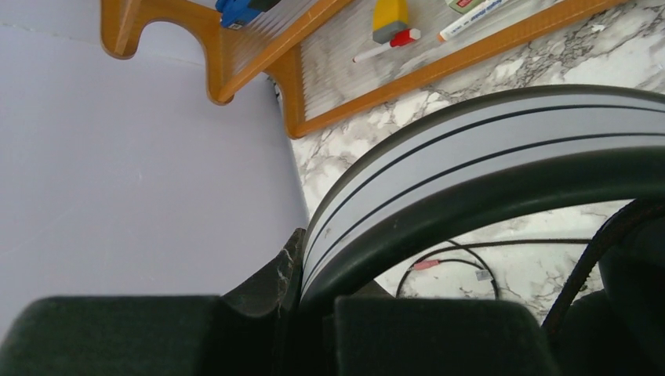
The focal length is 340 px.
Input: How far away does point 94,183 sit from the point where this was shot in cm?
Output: around 47.8 centimeters
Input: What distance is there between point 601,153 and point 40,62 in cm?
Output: around 68.1 centimeters
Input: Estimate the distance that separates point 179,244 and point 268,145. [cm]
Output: around 26.9 centimeters
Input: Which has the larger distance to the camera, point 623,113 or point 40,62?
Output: point 40,62
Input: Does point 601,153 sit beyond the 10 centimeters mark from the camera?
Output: no
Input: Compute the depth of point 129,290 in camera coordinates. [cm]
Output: around 45.2 centimeters
